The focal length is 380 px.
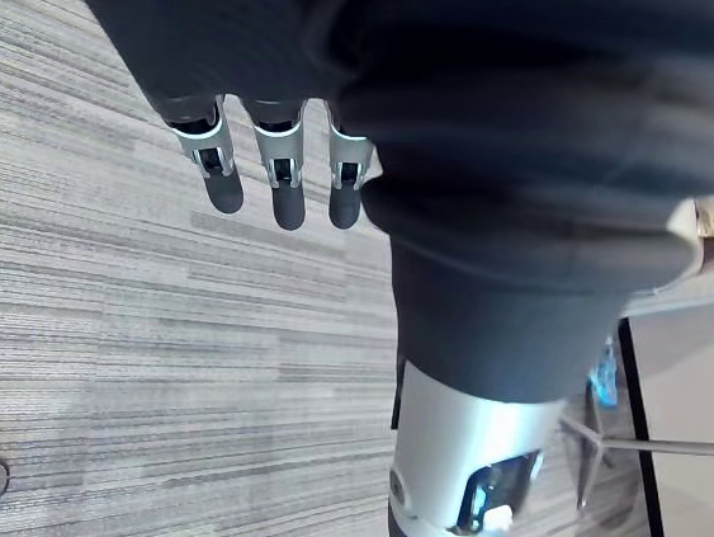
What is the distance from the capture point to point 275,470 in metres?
0.66

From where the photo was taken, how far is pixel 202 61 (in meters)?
0.07

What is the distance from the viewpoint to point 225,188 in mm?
172

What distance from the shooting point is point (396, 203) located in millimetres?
58

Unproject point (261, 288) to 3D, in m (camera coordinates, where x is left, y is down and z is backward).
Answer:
(0.176, 0.038, -0.709)

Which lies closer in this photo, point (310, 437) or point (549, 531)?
point (310, 437)

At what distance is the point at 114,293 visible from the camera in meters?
0.57

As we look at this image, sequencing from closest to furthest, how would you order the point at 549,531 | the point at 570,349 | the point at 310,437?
the point at 570,349, the point at 310,437, the point at 549,531

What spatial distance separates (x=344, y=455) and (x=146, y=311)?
17.65 inches

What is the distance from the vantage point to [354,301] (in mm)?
834

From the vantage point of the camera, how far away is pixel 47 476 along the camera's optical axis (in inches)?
19.03

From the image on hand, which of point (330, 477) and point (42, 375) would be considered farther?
point (330, 477)

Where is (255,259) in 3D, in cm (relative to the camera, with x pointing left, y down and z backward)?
(18.8, -1.6, -71.3)

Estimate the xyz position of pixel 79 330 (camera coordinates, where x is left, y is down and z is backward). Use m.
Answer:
(0.382, 0.086, -0.533)

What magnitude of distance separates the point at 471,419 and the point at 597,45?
0.05 metres

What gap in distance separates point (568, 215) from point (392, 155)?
0.084 ft

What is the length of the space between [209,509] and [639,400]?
1.66 meters

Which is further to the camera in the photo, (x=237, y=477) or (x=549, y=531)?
(x=549, y=531)

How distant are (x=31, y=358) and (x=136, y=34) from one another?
59.2 centimetres

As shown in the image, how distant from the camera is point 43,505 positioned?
47.5 cm

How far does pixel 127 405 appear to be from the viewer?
0.55 meters

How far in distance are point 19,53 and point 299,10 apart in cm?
73.3

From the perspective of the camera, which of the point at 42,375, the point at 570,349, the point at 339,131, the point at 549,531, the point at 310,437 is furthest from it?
the point at 549,531
